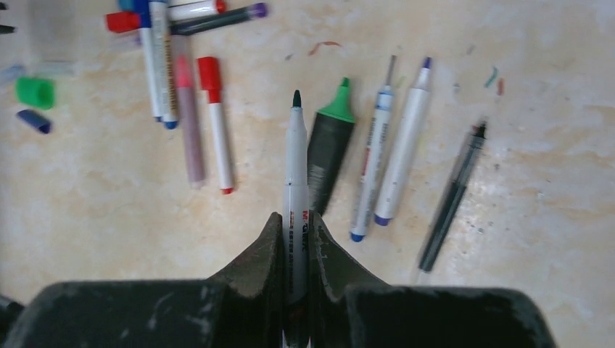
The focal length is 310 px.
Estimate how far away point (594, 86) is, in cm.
17.7
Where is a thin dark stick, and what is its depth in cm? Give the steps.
Location: (451, 192)
Opposite edges: (423, 271), (481, 121)
Size in the image = √((481 - 423)² + (271 - 121)²) = 161 px
Physical size ≈ 10.6 cm
Distance = focal length · physical size / size in the image = 310 · 10.6 / 161 = 20.4 cm
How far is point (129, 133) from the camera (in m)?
0.277
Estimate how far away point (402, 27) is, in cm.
20.1
